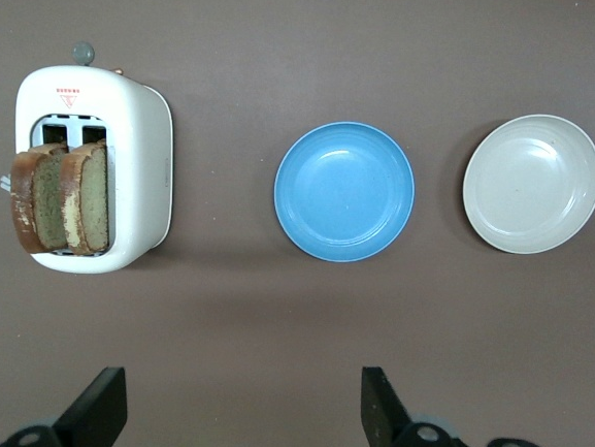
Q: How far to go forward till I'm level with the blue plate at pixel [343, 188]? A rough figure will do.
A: approximately 43 centimetres
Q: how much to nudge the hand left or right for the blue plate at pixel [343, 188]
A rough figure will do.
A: 12 centimetres right
